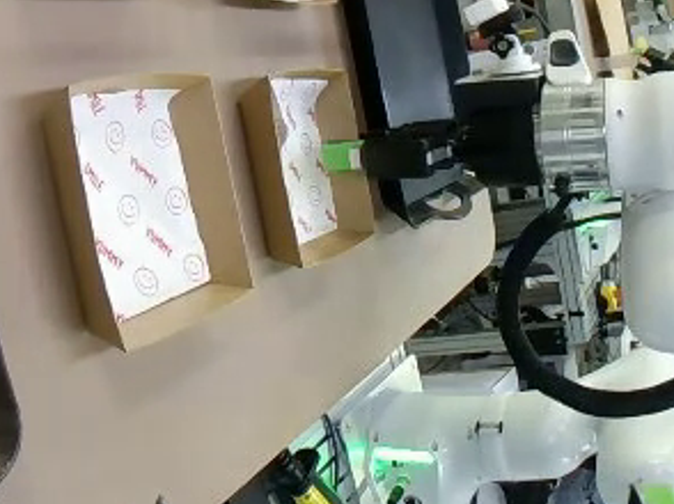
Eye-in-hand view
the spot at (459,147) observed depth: 62.0 centimetres
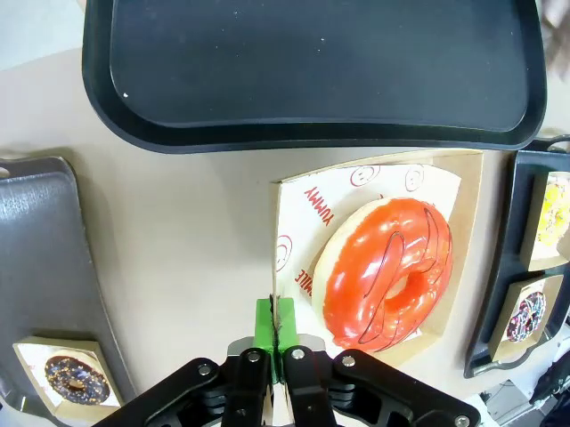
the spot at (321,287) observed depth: 14.8 centimetres
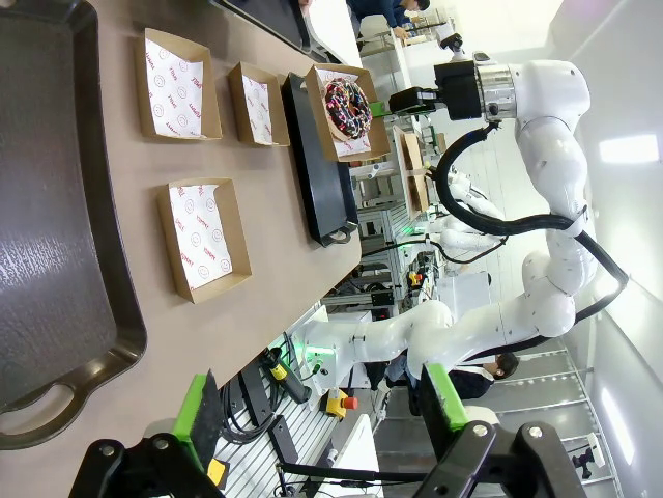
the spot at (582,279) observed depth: 56.5 centimetres
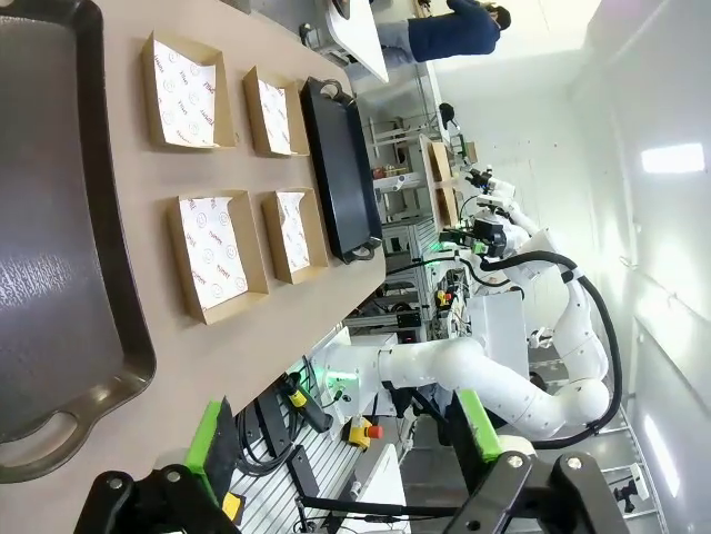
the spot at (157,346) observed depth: 37.4 centimetres
